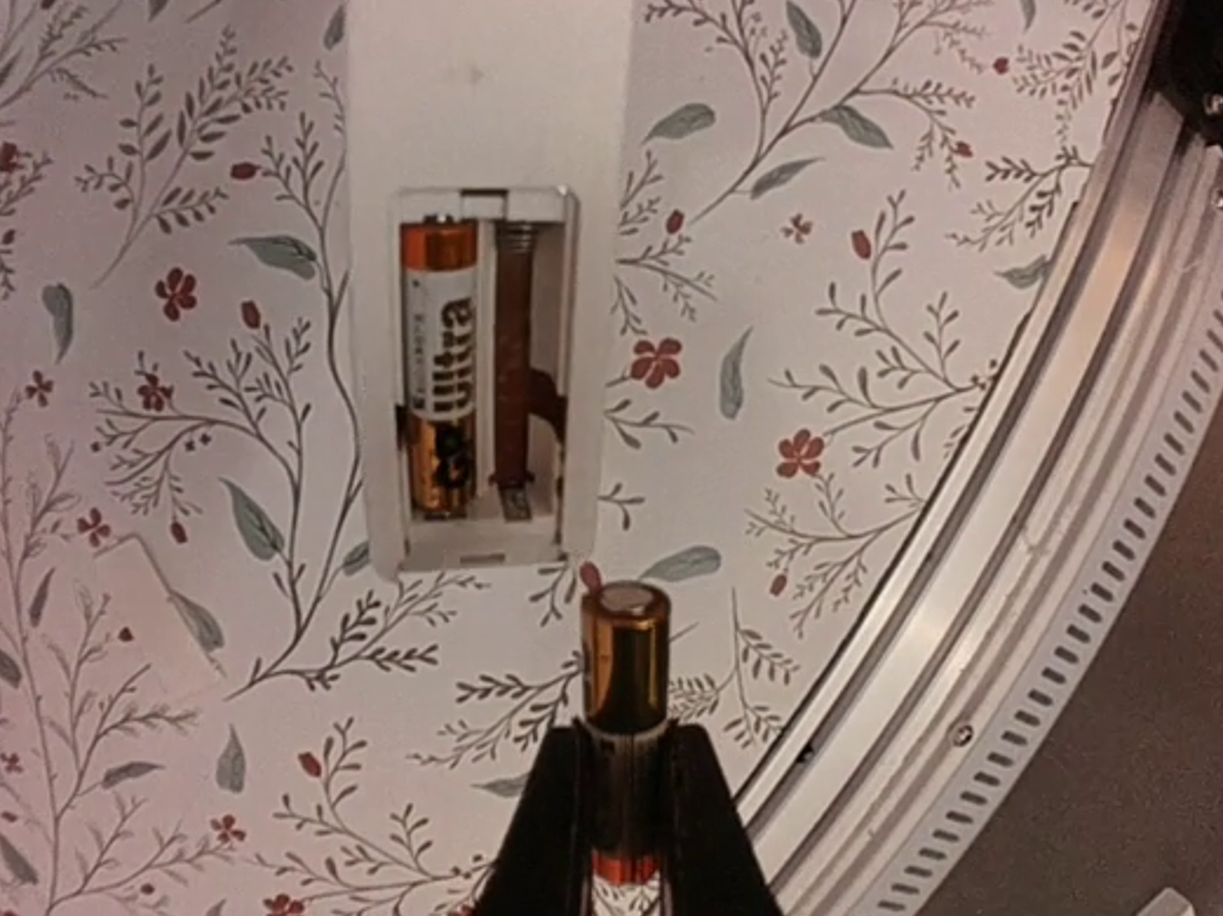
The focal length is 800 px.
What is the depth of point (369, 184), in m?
0.092
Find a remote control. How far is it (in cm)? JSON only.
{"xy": [496, 57], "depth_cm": 8.9}
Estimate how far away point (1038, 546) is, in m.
0.301
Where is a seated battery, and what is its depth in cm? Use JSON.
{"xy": [442, 374], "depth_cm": 10.6}
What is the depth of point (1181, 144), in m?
0.307
